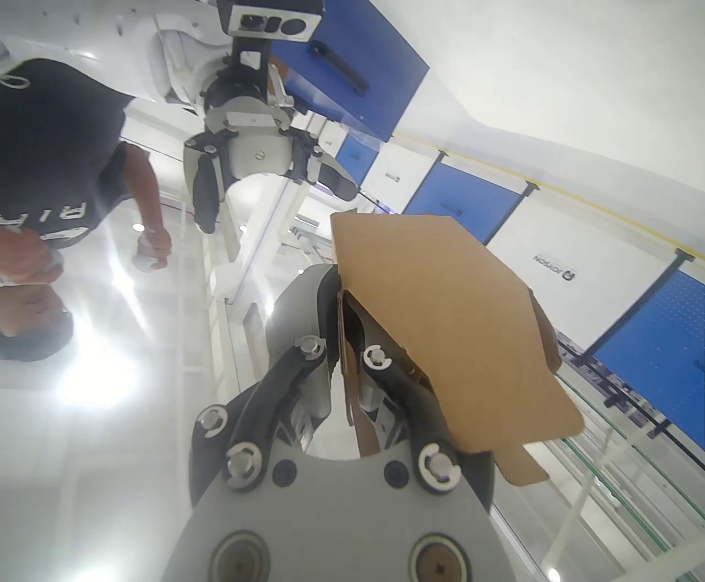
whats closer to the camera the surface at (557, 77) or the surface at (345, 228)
the surface at (345, 228)
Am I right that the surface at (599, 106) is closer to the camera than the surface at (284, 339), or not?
no
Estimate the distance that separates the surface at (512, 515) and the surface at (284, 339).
5481 millimetres
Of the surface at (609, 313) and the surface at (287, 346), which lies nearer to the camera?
the surface at (287, 346)
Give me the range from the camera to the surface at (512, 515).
3635 millimetres
